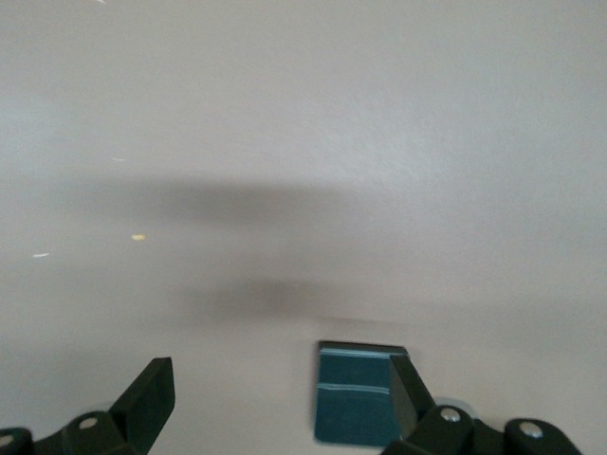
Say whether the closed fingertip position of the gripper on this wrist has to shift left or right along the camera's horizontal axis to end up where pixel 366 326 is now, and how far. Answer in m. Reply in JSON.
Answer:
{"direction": "right", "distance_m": 0.059}

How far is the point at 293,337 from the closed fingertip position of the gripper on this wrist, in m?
0.13

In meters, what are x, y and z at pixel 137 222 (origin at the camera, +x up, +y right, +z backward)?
(0.005, -0.130, -0.284)

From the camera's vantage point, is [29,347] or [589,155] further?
[29,347]

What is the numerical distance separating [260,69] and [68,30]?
0.469 feet

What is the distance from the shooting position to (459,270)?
11.03 inches

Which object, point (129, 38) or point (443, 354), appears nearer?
point (129, 38)

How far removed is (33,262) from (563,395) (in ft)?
1.44

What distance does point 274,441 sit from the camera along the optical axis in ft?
1.01

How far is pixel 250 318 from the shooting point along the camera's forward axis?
292 millimetres

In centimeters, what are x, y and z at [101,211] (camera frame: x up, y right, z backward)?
(1.3, -15.9, -28.4)

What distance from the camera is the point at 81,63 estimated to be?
0.880 ft

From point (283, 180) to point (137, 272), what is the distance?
13.8cm

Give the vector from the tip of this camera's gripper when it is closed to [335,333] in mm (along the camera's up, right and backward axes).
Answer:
(-23, 34, -128)

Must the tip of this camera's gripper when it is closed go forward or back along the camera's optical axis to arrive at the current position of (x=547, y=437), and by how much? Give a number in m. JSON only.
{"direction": "back", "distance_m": 0.073}

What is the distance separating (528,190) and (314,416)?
9.66 inches

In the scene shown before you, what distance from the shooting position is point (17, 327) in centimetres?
30.1

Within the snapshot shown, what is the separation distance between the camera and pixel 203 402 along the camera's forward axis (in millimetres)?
305

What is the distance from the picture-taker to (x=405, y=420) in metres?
0.12

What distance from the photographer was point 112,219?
28.5 centimetres

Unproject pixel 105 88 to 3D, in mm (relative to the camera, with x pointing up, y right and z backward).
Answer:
(104, -149, -270)

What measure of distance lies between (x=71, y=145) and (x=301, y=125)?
0.576 ft

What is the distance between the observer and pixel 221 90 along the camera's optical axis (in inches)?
10.52

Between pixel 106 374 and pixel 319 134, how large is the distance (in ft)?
0.86

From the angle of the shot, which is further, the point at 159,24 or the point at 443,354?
the point at 443,354
